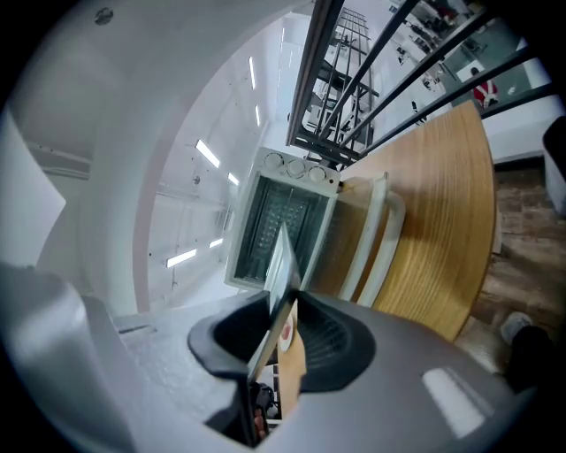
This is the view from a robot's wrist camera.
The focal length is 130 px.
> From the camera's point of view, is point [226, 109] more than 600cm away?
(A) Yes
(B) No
B
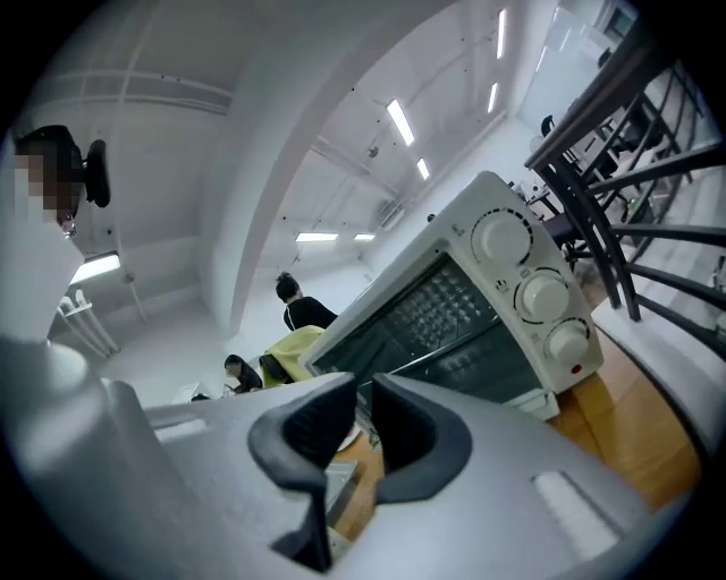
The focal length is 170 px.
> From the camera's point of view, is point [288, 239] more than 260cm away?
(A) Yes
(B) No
A
